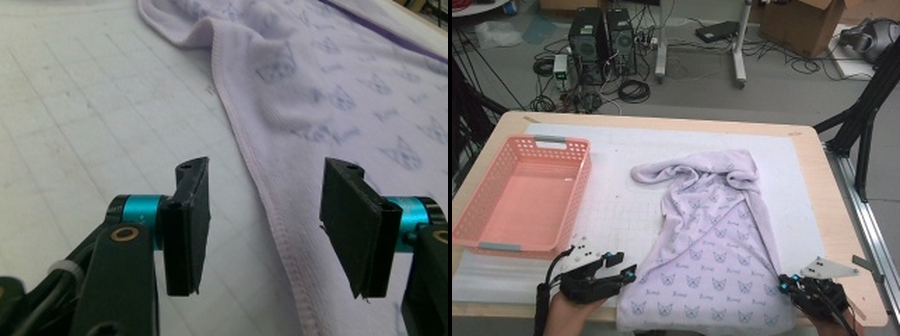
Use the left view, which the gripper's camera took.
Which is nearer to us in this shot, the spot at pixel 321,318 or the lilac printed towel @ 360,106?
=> the spot at pixel 321,318
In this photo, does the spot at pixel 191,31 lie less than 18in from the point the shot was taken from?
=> yes
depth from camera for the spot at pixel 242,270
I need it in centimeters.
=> 12.6cm
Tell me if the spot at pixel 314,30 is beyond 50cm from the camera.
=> no
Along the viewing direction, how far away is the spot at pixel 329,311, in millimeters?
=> 118mm
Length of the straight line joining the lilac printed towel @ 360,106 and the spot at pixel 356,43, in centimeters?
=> 11.5cm
